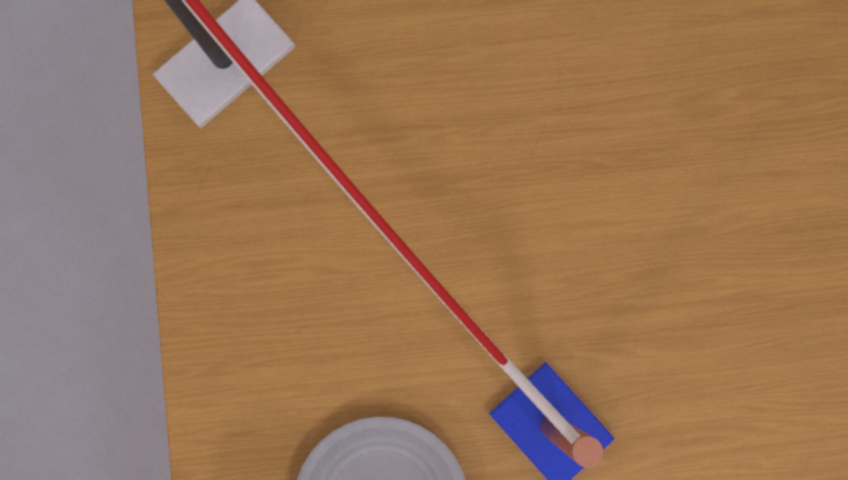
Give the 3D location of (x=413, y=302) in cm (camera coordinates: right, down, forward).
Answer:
(-1.0, 6.0, 93.0)

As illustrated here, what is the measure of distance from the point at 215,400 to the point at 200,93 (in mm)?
297

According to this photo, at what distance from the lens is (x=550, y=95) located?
950mm

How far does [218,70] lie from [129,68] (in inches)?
41.30

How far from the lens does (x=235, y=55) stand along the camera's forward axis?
0.68 m

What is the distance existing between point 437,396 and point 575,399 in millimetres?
131

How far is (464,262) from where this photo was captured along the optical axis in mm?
934

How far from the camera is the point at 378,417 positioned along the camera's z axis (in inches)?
35.46

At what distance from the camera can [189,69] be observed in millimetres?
936

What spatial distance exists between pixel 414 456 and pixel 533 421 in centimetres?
11.7

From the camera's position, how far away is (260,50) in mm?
938

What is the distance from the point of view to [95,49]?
1901mm

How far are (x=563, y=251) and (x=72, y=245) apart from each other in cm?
123.7

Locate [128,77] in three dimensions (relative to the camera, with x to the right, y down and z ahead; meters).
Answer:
(-0.582, -0.320, 1.896)

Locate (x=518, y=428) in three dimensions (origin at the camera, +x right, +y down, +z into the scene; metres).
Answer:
(0.089, 0.177, 0.904)

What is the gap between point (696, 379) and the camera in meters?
0.92

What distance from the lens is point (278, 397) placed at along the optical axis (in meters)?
0.92

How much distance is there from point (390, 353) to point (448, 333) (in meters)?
0.06
